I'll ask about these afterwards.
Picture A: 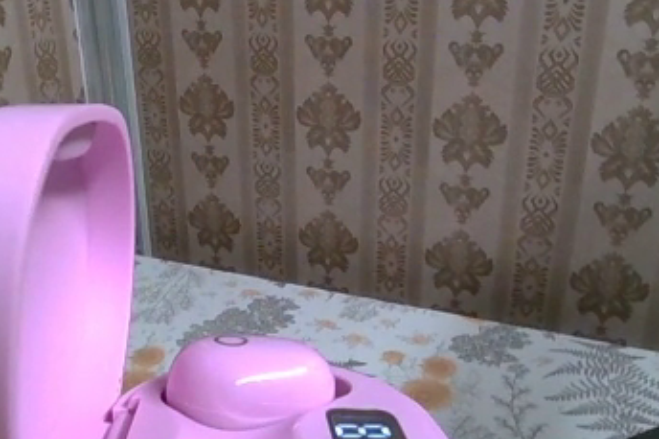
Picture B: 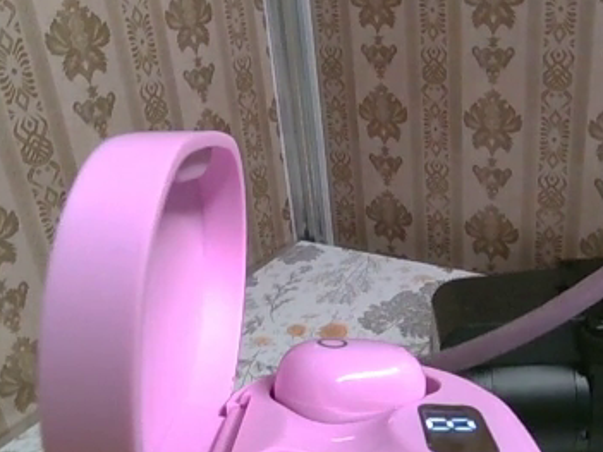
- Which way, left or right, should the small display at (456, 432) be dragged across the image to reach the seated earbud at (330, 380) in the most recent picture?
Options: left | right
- left
